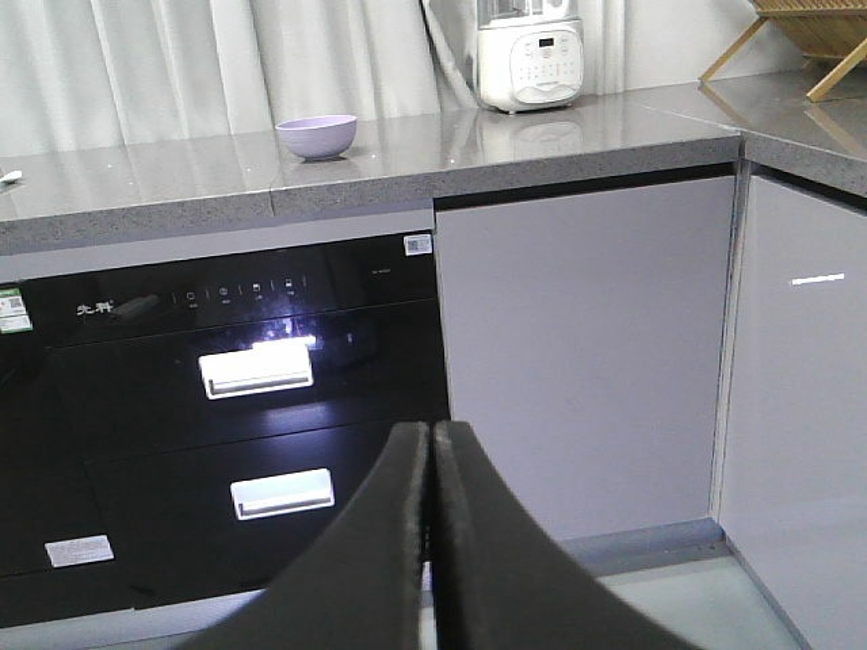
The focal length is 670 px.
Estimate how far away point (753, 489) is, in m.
1.113
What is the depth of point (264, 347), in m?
1.045
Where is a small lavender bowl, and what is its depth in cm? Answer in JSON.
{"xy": [314, 138], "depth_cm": 106.3}
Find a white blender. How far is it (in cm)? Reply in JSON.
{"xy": [531, 50], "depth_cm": 131.6}
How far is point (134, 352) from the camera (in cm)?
102.1
